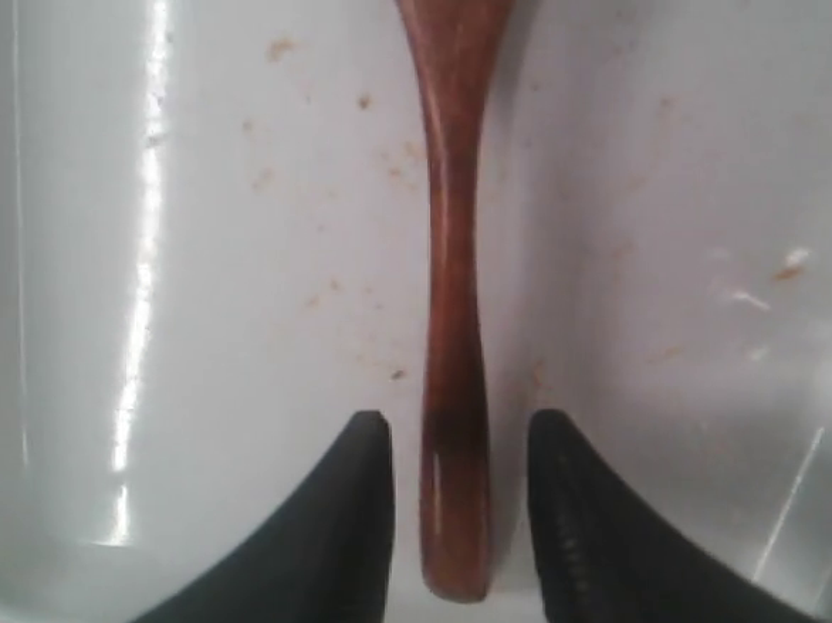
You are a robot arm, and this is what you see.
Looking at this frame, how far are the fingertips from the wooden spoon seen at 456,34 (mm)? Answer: 74
